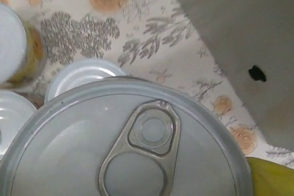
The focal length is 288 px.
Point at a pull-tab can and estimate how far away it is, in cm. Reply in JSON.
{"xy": [124, 173], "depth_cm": 8.1}
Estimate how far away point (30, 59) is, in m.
0.253
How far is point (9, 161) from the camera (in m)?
0.080
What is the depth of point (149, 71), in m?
0.290
